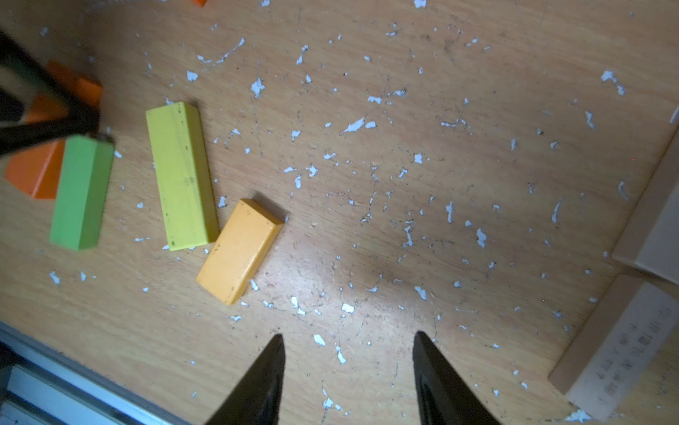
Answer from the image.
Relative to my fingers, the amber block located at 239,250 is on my left.
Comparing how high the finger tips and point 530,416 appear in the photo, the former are higher.
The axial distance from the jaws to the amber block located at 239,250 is 0.063 m.
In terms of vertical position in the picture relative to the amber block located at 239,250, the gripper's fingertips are further down.
